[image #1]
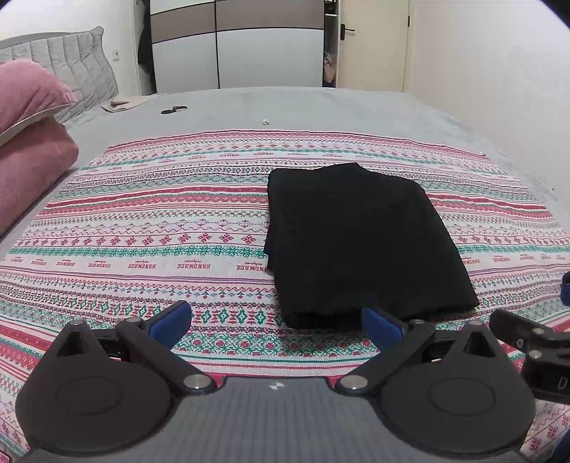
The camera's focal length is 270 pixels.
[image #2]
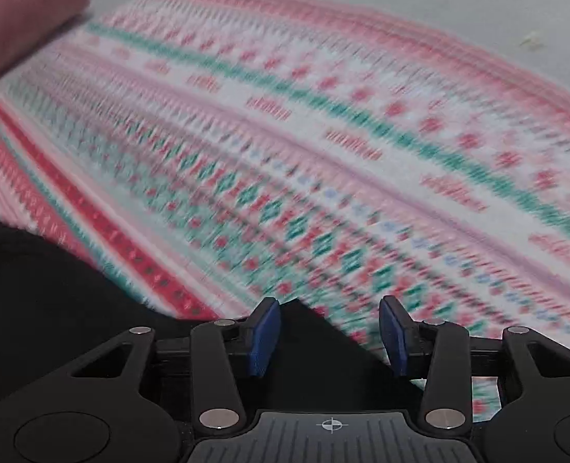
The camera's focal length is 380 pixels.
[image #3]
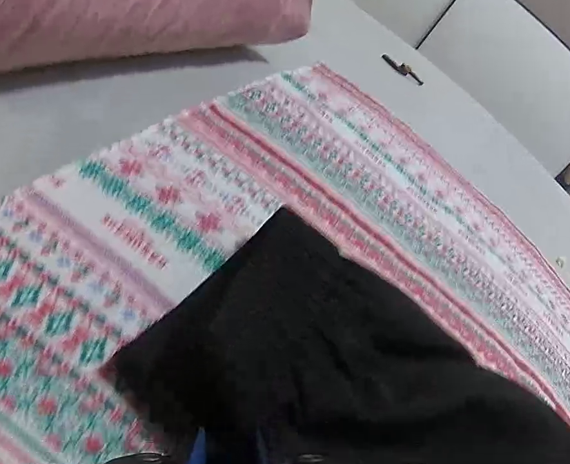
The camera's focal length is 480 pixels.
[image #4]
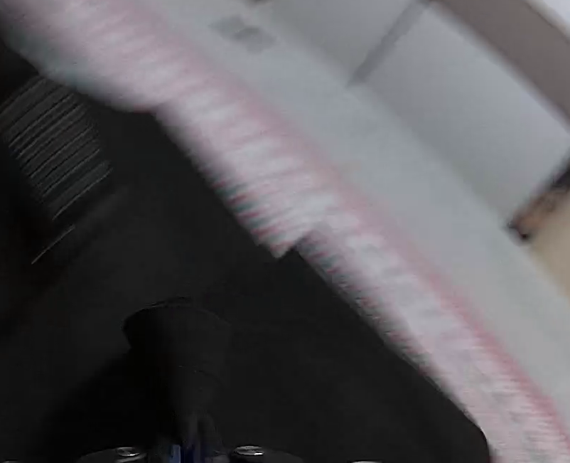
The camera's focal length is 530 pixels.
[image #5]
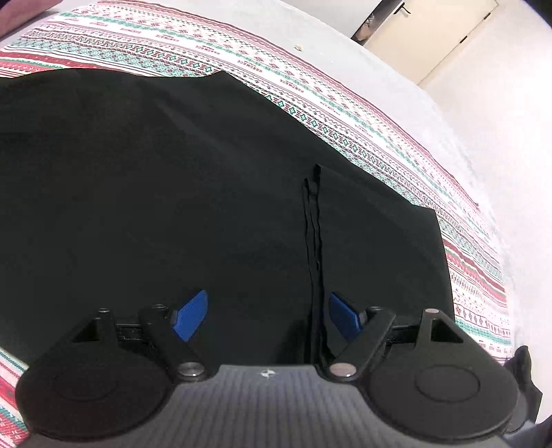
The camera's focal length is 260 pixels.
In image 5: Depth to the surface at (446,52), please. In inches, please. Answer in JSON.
{"result_in": 56.3}
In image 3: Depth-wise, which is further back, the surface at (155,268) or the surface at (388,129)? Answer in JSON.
{"result": "surface at (388,129)"}
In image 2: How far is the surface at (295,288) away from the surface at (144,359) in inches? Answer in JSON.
{"result_in": 3.9}
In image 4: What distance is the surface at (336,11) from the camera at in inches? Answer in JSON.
{"result_in": 82.9}
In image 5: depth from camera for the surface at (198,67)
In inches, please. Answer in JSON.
{"result_in": 11.0}
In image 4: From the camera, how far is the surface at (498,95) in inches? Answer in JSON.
{"result_in": 75.2}
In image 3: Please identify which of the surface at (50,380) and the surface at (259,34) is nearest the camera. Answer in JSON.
{"result": "surface at (50,380)"}
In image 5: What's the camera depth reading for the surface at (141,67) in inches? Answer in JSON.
{"result_in": 9.3}
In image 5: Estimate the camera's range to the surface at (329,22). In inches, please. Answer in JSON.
{"result_in": 53.0}
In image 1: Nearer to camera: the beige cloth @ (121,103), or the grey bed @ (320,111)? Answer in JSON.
{"result": "grey bed"}
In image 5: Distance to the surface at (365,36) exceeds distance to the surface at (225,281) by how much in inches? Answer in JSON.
{"result_in": 48.0}
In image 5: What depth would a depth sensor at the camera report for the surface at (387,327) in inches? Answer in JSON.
{"result_in": 3.2}
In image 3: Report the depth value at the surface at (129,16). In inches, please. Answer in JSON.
{"result_in": 10.7}
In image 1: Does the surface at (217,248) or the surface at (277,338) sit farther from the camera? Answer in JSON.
{"result": "surface at (217,248)"}
